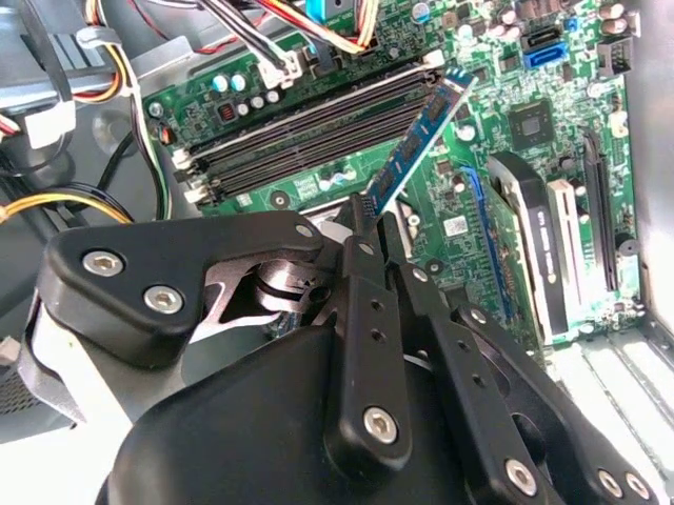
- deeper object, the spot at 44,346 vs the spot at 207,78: the spot at 207,78
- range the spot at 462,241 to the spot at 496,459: 200 millimetres
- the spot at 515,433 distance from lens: 77 millimetres
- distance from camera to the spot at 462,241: 258 millimetres
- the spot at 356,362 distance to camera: 76 millimetres
